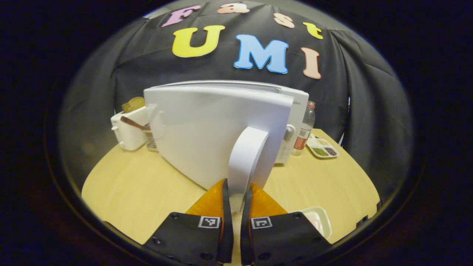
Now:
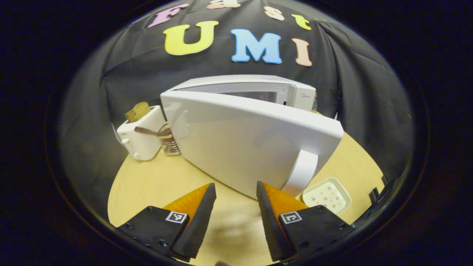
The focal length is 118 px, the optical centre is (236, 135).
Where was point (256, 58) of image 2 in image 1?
[260, 66]
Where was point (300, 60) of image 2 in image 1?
[308, 72]
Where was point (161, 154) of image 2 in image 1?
[144, 148]
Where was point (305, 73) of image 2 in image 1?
[312, 87]
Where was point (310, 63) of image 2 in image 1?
[319, 76]
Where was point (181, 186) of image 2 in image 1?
[146, 179]
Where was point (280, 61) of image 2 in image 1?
[285, 71]
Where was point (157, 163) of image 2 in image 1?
[138, 155]
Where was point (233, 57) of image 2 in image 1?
[236, 64]
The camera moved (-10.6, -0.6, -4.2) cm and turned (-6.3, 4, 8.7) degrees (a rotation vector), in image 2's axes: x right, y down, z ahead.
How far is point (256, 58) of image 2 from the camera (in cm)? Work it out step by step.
Match in image 1: (260, 66)
Lens distortion: too large to triangulate
Depth by eye ≈ 63.4 cm
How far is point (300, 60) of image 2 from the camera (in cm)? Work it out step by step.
Match in image 1: (308, 72)
Lens distortion: too large to triangulate
Depth by eye ≈ 65.2 cm
